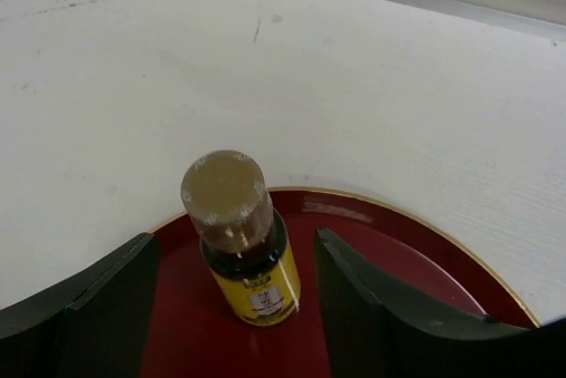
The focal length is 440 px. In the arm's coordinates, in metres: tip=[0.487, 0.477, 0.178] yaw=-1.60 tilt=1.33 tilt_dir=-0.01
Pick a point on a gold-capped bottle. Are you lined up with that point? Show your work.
Gold-capped bottle: pixel (245, 250)
Where the gripper would land if it went straight down: (234, 241)
Gap right in the picture: about 0.003 m
Gap up in the picture: about 0.001 m
Picture right, in the arm's axes = (cos(yaw), sin(yaw)) = (cos(-1.60), sin(-1.60)) = (-0.029, -1.000)
Picture up, in the arm's axes = (-sin(yaw), cos(yaw)) = (1.000, -0.029)
Move = gap right * picture right + gap up * picture up = 0.003 * (-0.029, -1.000) + 0.001 * (1.000, -0.029) = (0.001, -0.003) m
Goal = tip + move = (0.487, 0.477) + (0.001, -0.003) = (0.488, 0.474) m
Distance to move = sqrt(0.001^2 + (-0.003)^2) = 0.003 m
Lined up (within 0.02 m)? 0.003 < 0.02, so yes
